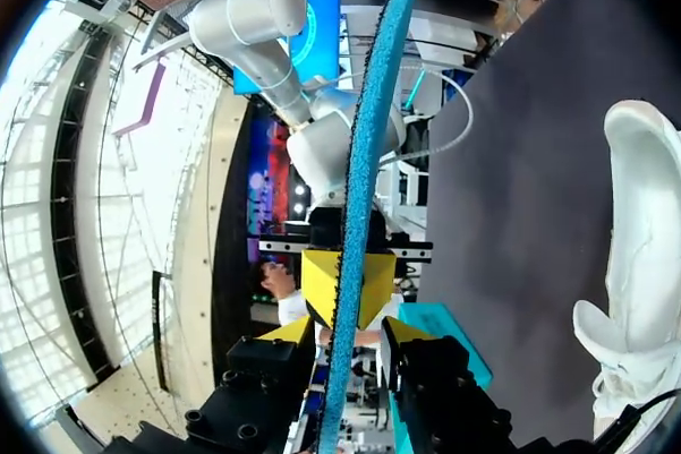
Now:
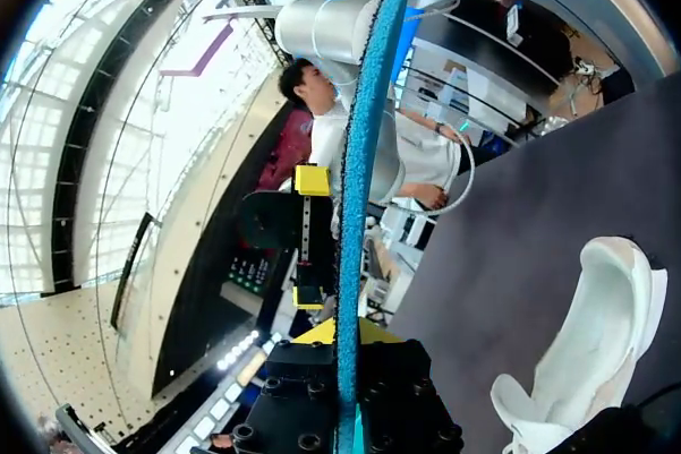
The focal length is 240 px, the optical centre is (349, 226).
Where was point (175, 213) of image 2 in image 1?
[180, 260]
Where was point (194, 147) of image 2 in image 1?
[174, 192]
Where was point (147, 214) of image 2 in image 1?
[155, 272]
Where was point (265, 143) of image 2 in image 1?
[239, 160]
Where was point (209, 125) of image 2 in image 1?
[180, 165]
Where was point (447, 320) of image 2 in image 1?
[476, 264]
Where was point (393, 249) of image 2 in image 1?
[397, 214]
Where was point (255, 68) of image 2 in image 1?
[203, 96]
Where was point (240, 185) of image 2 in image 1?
[231, 208]
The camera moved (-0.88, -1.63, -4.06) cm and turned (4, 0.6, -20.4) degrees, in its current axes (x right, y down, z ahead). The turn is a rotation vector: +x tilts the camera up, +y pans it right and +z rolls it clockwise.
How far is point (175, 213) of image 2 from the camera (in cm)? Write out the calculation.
In image 1: (180, 260)
Lens distortion: too large to triangulate
Depth ≈ 468.4 cm
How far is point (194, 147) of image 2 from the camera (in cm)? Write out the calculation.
In image 1: (174, 192)
Lens distortion: too large to triangulate
Depth ≈ 449.7 cm
